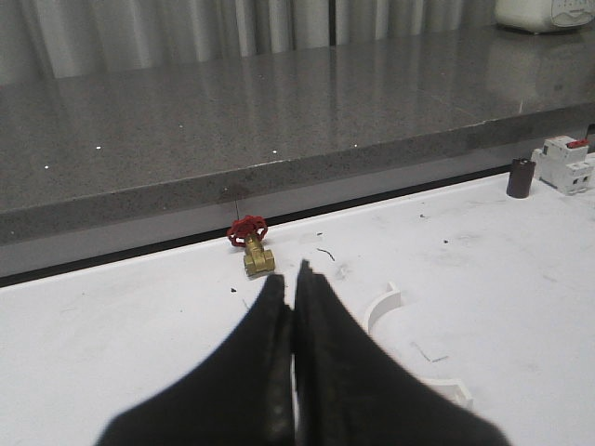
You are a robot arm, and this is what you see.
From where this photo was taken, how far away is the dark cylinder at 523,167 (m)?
Approximately 0.640m.
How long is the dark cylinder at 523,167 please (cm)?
Approximately 5.5cm.
